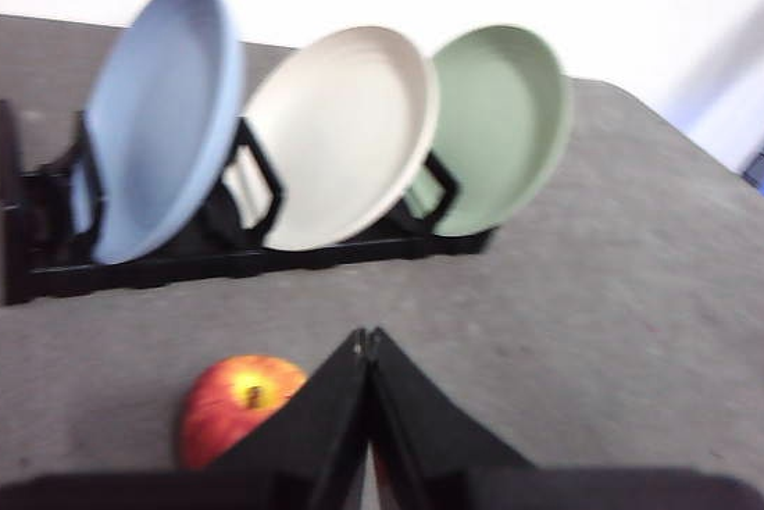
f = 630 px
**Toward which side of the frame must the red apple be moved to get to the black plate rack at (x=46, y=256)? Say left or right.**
Left

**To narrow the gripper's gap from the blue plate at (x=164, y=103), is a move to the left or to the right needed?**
Left

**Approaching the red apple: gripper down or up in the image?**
Down

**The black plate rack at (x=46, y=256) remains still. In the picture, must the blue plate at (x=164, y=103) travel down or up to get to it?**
Down

